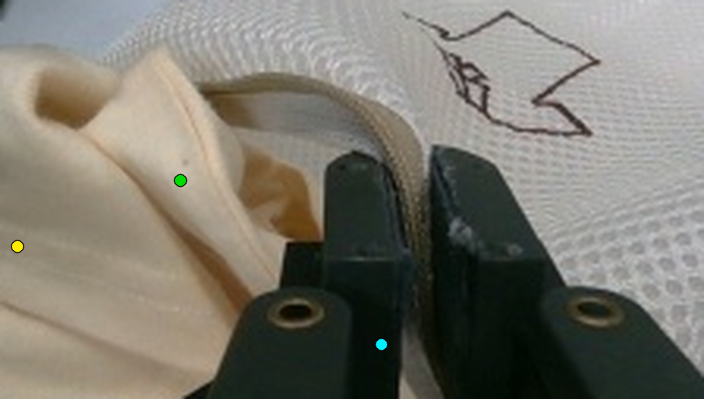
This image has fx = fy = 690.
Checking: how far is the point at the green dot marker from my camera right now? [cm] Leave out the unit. 11.4
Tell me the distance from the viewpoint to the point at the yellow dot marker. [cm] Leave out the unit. 13.1
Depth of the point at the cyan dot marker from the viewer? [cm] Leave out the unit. 7.9
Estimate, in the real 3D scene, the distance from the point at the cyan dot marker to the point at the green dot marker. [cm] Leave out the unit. 5.1
